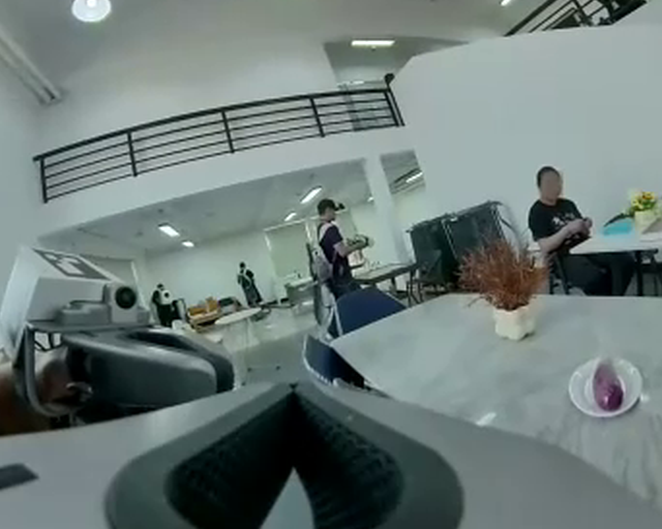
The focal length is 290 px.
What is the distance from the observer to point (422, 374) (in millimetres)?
706

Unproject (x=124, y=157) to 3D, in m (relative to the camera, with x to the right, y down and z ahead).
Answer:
(-3.139, -1.621, 3.666)

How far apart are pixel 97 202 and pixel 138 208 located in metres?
0.666

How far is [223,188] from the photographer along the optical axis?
4.195 m

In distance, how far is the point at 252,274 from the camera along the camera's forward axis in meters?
7.219

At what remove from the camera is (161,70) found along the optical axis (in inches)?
147.77

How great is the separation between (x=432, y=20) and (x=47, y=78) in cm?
794.8

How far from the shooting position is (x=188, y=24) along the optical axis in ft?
12.481

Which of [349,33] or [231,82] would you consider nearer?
[231,82]

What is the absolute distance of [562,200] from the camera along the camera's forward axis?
75.12 inches

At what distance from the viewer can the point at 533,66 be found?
2.625m

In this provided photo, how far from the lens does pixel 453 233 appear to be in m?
3.808

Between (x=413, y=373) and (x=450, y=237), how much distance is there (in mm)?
3538

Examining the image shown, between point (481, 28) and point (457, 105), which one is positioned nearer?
point (457, 105)

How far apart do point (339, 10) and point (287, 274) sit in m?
6.083

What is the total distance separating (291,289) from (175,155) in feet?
13.783

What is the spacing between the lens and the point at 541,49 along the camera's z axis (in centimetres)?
244.9

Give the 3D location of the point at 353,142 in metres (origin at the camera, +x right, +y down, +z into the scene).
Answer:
(0.402, -2.057, 4.719)

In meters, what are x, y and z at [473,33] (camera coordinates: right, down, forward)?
(3.656, -5.562, 5.721)

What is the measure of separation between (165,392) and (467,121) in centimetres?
469.3

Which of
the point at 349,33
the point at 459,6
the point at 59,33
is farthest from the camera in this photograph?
the point at 459,6

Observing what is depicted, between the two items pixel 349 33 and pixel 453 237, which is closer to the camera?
pixel 453 237

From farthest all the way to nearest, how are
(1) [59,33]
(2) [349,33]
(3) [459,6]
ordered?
(3) [459,6] → (2) [349,33] → (1) [59,33]
